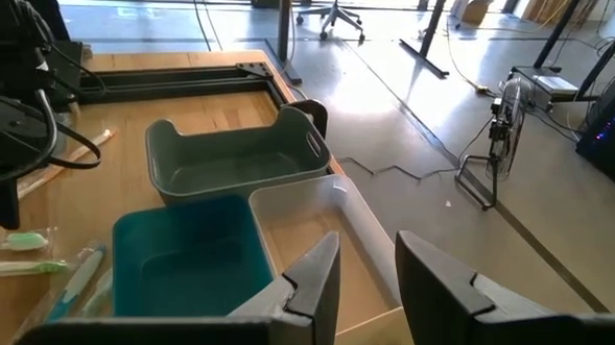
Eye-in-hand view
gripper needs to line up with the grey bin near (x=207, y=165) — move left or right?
Left

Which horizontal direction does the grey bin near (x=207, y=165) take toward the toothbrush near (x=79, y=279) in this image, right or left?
Left

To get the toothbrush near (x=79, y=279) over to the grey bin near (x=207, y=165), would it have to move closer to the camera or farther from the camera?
Farther

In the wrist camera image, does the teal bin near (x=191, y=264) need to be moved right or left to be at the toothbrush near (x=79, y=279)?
Left

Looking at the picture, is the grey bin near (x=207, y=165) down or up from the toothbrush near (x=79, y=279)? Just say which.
Up

